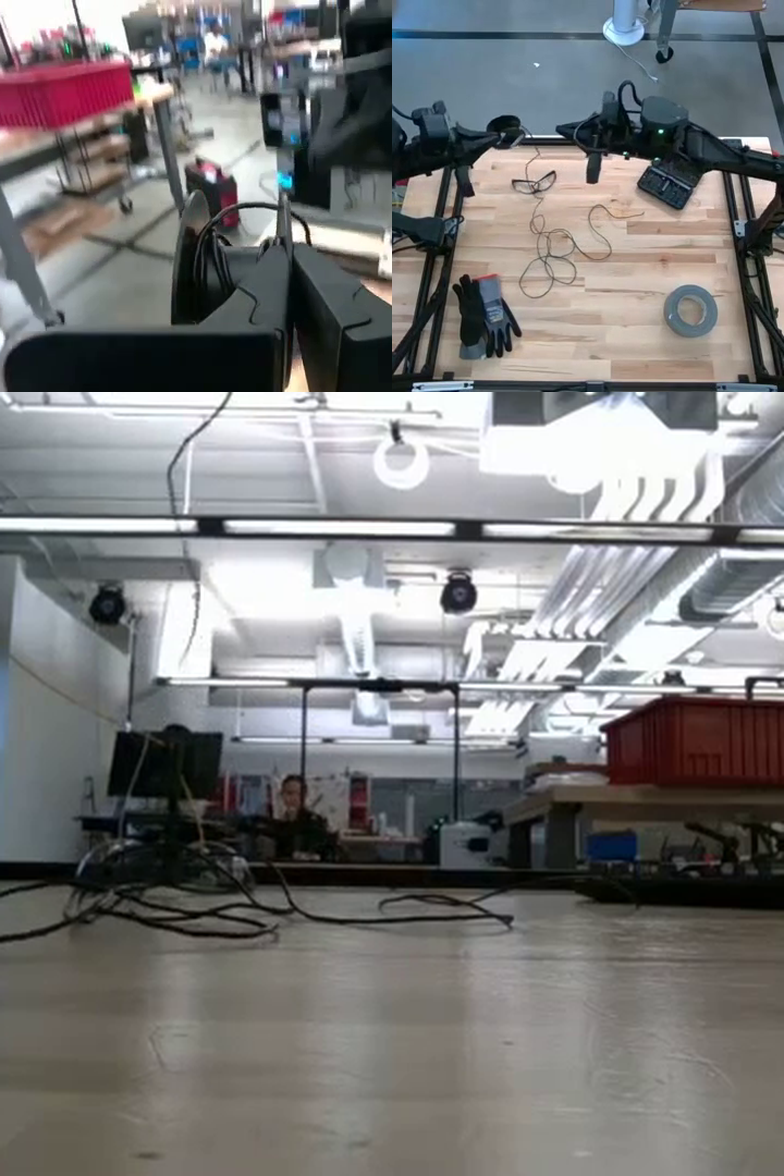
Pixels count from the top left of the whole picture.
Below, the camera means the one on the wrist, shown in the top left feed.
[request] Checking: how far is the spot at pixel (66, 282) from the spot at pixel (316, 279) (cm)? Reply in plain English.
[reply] Measured in 3D, the distance from the spot at pixel (66, 282) to the spot at pixel (316, 279) is 237 cm.
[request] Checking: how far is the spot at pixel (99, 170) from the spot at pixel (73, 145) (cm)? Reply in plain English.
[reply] Measured in 3D, the distance from the spot at pixel (99, 170) to the spot at pixel (73, 145) is 24 cm.
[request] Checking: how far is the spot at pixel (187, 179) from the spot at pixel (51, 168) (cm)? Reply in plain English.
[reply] Measured in 3D, the distance from the spot at pixel (187, 179) to the spot at pixel (51, 168) is 90 cm.
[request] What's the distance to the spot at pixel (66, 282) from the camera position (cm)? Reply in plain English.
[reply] The depth at the spot at pixel (66, 282) is 225 cm.
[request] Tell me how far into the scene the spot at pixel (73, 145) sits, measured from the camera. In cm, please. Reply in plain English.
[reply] The distance between the lens and the spot at pixel (73, 145) is 240 cm.
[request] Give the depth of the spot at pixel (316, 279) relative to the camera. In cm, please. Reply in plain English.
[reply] Seen from the camera, the spot at pixel (316, 279) lies at a depth of 8 cm.
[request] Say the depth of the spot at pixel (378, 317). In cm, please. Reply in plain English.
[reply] The estimated depth of the spot at pixel (378, 317) from the camera is 6 cm.
